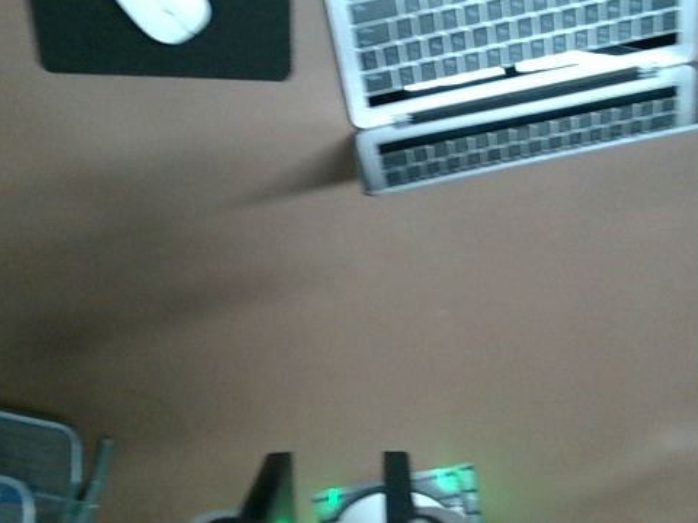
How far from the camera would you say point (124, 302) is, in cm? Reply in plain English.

The z-distance from the camera to point (124, 302) is 55.8cm.

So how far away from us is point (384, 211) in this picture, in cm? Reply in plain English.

Point (384, 211) appears at a camera distance of 52.8cm.

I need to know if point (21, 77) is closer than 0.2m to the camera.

no

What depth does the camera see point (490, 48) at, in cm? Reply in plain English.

The z-distance from the camera to point (490, 48) is 46.8cm.

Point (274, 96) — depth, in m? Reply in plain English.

The range from the camera to point (274, 96) is 0.484m.

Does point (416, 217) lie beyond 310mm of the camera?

yes

